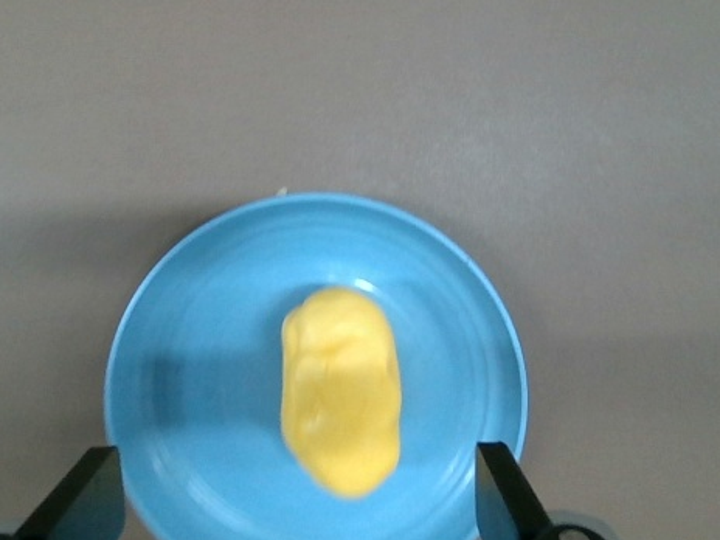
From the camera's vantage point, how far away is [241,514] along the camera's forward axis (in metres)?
0.300

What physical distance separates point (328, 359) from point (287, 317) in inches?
1.16

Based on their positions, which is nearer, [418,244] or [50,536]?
[50,536]

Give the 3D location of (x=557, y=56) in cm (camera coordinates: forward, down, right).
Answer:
(28.9, -10.4, 9.6)

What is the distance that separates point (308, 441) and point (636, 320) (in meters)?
0.174

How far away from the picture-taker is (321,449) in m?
0.252

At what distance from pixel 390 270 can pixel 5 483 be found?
225 mm

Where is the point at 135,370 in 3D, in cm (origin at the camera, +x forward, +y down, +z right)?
(28.4, 4.8, -10.7)

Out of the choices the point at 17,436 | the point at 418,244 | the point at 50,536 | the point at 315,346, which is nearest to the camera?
the point at 50,536

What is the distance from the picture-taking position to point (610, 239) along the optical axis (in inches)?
11.80

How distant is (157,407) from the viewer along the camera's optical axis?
0.291 m

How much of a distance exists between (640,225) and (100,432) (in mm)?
290

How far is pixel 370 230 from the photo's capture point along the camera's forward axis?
0.281m

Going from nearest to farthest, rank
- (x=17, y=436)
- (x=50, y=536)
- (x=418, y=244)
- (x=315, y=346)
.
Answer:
(x=50, y=536)
(x=315, y=346)
(x=418, y=244)
(x=17, y=436)

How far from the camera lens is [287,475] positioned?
0.985 ft

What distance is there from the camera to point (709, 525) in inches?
12.46

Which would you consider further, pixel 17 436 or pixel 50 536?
pixel 17 436

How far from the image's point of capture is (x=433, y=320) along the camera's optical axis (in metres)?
0.292

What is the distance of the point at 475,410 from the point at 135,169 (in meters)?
0.203

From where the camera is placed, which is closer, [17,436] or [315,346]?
[315,346]

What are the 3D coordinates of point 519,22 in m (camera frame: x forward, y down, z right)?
(0.287, -0.120, 0.077)

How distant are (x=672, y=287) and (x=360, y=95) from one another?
18.2 cm

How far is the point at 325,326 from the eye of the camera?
0.250 meters
